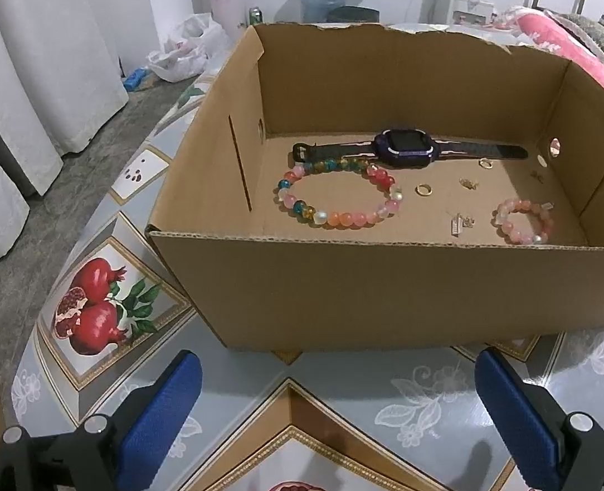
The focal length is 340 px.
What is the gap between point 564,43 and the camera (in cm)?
46.0

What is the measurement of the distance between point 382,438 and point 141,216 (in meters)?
0.248

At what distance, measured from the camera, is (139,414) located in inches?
2.78

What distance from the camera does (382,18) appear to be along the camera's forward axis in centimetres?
169.8

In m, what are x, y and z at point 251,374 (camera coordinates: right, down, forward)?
(-0.031, 0.075, 0.190)

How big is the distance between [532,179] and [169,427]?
338 mm

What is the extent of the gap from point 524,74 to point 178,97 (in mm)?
1418

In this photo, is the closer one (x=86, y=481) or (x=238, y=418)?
(x=86, y=481)

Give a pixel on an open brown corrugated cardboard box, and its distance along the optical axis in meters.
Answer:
(420, 289), 0.124 meters

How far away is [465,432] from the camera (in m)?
0.157

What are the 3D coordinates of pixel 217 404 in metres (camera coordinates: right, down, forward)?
(-0.052, 0.092, 0.180)

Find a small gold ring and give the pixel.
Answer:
[424, 189]

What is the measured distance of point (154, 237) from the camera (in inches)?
4.24

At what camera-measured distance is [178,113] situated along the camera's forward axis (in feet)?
1.205

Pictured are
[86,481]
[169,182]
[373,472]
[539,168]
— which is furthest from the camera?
[539,168]

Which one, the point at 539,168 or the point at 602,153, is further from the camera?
the point at 539,168

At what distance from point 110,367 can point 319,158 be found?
23.2cm

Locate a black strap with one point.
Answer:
(406, 147)

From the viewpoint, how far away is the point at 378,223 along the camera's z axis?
0.810 feet

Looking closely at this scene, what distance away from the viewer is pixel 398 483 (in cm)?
14.5
